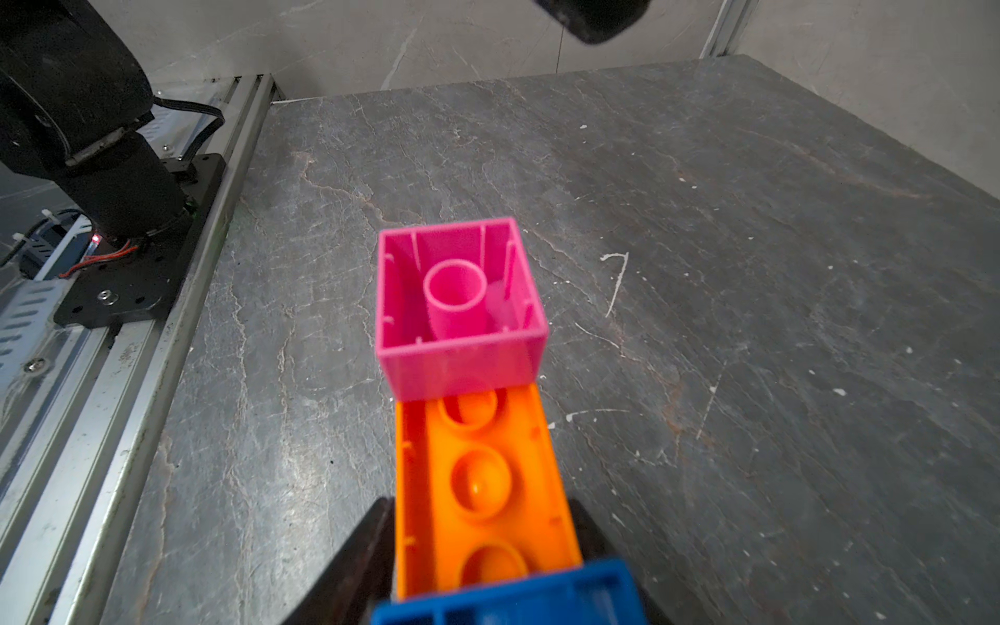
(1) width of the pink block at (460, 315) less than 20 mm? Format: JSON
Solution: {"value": false}
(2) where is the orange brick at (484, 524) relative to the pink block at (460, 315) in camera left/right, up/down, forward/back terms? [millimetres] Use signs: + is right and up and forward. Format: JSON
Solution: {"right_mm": 5, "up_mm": -37, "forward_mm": -6}
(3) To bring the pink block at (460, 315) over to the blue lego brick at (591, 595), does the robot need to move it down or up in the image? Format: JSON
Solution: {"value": "down"}
